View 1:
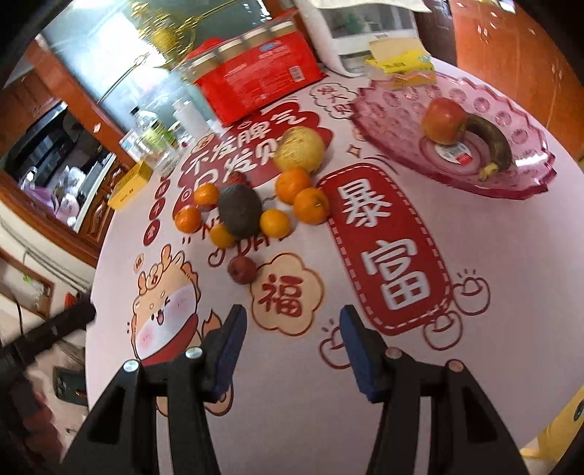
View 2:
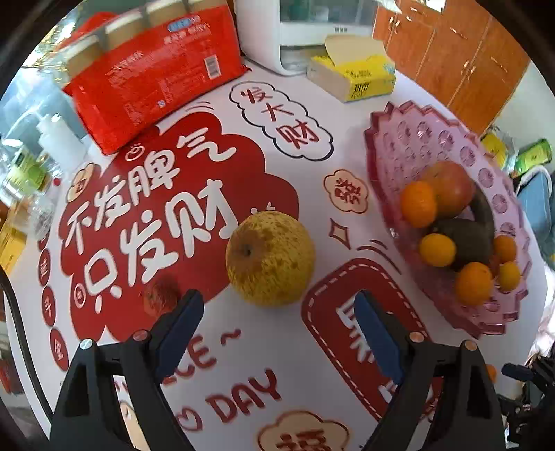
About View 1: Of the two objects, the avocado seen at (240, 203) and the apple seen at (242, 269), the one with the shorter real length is the apple.
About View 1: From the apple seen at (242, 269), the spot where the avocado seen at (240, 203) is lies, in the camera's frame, 0.7 centimeters to the left, 7.4 centimeters up and 1.7 centimeters forward.
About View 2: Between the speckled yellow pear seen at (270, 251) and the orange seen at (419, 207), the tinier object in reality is the orange.
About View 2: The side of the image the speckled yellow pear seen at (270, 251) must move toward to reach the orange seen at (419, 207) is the right.
